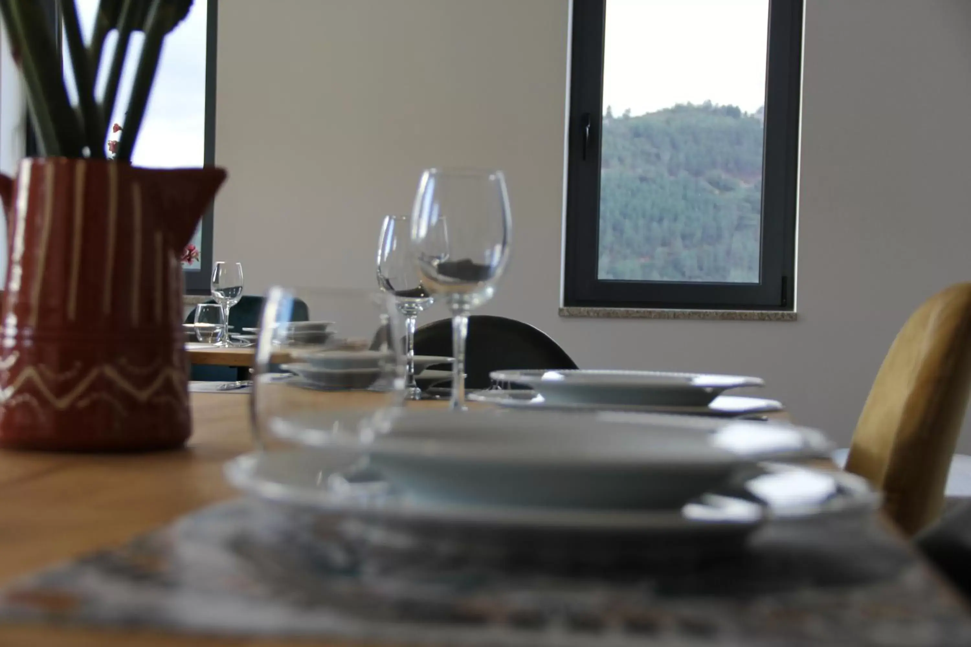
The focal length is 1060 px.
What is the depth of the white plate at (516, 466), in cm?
39.0
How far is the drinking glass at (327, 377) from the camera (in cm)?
52.9
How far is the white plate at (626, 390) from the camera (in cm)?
87.5
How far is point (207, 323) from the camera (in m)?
2.461
